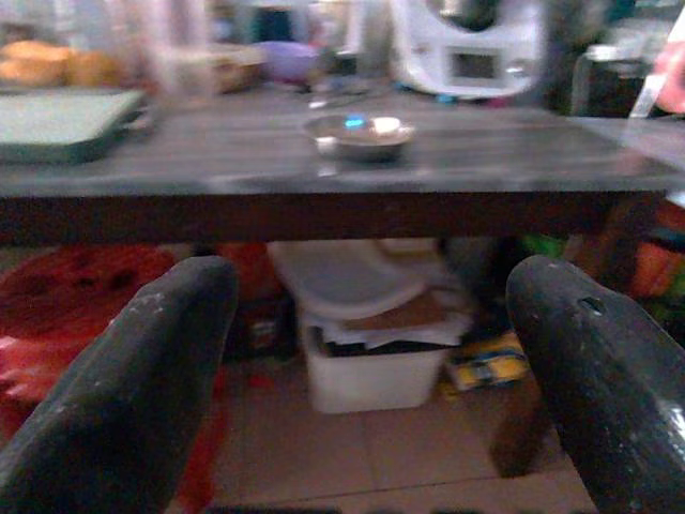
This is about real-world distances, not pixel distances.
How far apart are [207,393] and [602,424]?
0.222 ft

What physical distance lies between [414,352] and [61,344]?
0.603 meters

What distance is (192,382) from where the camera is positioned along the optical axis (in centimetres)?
7.5

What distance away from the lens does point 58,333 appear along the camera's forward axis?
0.581 m

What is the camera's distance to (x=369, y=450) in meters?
0.942

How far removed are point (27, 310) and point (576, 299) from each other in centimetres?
73.0

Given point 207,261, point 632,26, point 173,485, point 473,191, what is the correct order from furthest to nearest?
point 632,26
point 473,191
point 207,261
point 173,485

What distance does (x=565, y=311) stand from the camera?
77 mm

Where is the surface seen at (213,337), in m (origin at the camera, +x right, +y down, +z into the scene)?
(-0.026, 0.016, 0.087)

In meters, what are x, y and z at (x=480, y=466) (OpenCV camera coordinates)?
(0.285, 0.446, 0.926)

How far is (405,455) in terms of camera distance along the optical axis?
3.067ft

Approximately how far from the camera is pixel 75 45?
28.21 inches

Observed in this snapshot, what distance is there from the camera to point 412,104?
748 mm

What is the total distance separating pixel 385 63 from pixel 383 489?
894 millimetres

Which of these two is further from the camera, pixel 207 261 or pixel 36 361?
pixel 36 361

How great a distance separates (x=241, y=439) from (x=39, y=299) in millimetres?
506

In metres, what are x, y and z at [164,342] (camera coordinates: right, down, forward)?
(-0.028, 0.013, 0.066)

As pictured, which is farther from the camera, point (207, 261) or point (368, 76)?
point (368, 76)

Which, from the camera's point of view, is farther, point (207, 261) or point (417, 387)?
point (417, 387)

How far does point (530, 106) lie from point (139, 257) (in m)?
0.736

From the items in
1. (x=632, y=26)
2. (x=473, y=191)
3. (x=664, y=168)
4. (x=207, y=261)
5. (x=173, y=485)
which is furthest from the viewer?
(x=632, y=26)

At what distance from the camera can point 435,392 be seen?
1.077m

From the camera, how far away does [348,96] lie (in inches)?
29.87
